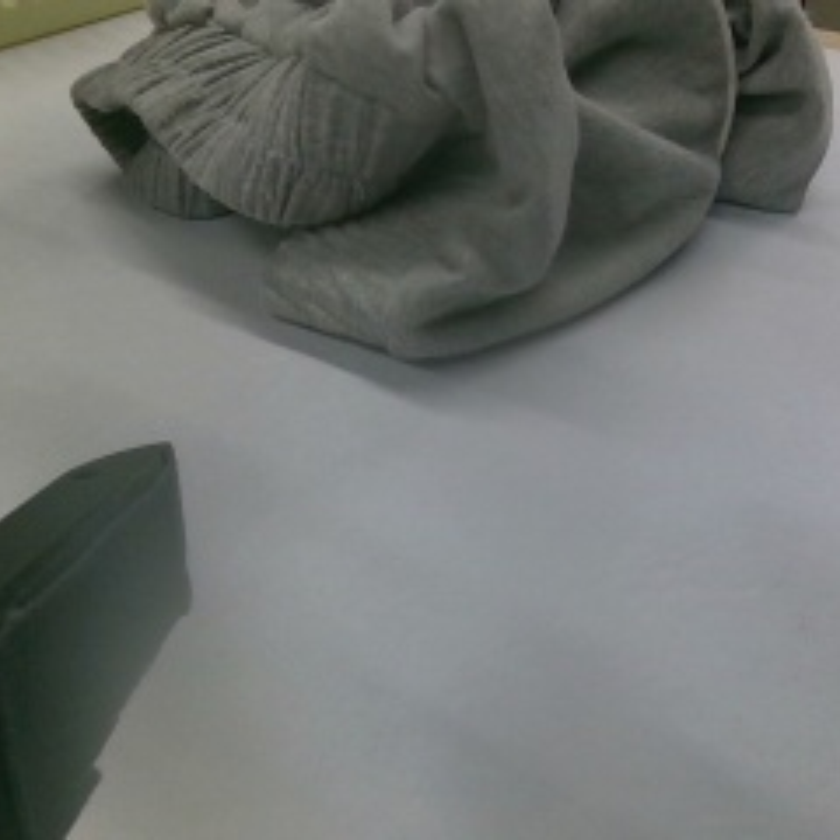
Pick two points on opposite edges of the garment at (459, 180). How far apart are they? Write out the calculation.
True size ~ 22.9 cm
Opposite edges: (124, 180), (810, 180)
Size in the image = 810 - 124 = 686 px
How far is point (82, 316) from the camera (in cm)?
21.9
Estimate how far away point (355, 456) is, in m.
0.18
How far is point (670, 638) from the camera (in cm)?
14.3
